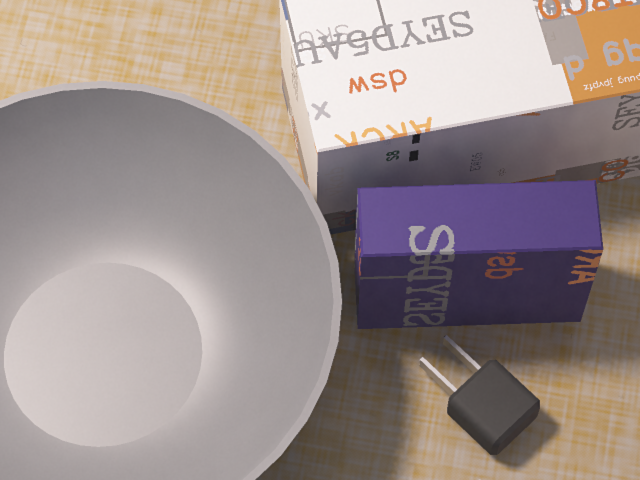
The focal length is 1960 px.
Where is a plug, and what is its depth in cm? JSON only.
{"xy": [487, 401], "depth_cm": 71.7}
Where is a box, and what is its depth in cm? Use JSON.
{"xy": [475, 253], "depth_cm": 68.8}
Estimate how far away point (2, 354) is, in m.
0.738
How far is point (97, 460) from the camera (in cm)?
71.9
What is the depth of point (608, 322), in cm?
74.8
